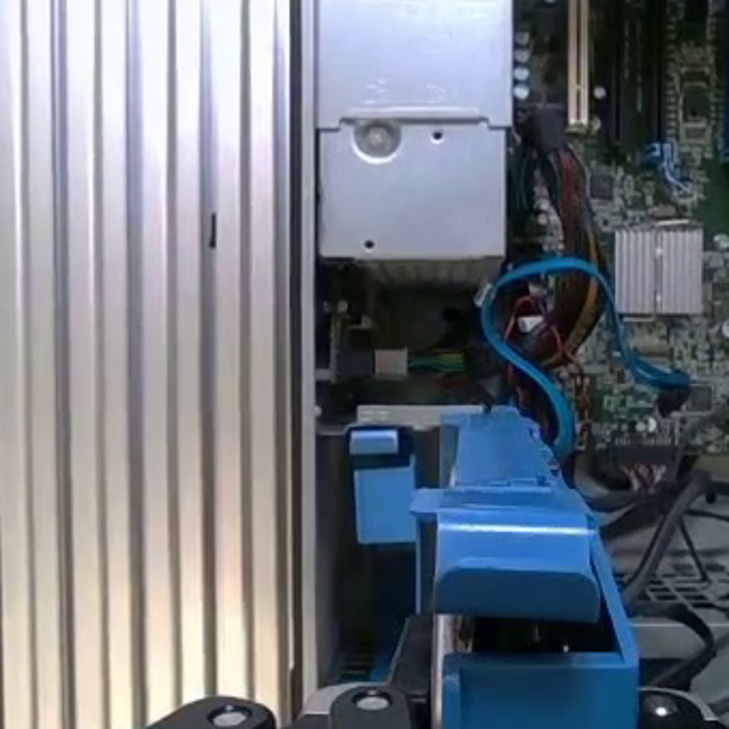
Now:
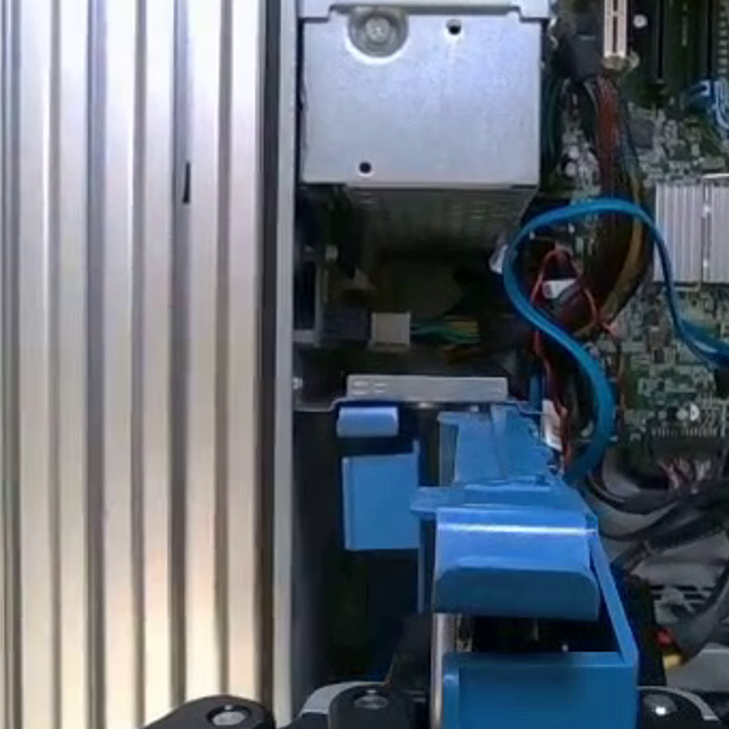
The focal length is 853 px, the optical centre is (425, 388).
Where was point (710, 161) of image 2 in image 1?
[663, 210]
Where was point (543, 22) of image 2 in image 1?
[507, 128]
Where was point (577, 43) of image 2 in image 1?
[545, 115]
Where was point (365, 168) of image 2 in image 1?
[369, 245]
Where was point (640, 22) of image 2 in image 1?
[599, 93]
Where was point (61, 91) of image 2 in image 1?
[103, 152]
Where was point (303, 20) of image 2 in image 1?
[319, 130]
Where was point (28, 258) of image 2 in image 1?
[78, 297]
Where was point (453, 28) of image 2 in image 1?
[436, 135]
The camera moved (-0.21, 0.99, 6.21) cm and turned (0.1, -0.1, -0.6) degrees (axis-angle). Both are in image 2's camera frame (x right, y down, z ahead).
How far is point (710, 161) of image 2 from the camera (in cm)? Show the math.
Match in image 1: (663, 210)
Lens distortion: small
With the camera's turn undone = (663, 210) rotated by (-0.1, 0.1, 0.6) degrees = (666, 214)
Disparity in y = 214 - 161 = 53 px
Pixels from centre = 214 - 388 = -174 px
Depth = (focal length · move down - pixels from centre · move ahead) / disparity = (853 · 0.99 - (-174) · 6.21) / 53 = (844.47 - (-1080.54)) / 53 = 1925.01 / 53 = 36.3 cm
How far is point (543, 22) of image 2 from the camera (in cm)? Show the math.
Match in image 1: (507, 128)
Lens distortion: small
With the camera's turn undone = (507, 128) rotated by (-0.1, 0.1, 0.6) degrees = (511, 130)
Disparity in y = 130 - 22 = 108 px
Pixels from centre = 130 - 388 = -258 px
Depth = (focal length · move down - pixels from centre · move ahead) / disparity = (853 · 0.99 - (-258) · 6.21) / 108 = (844.47 - (-1602.18)) / 108 = 2446.65 / 108 = 22.7 cm
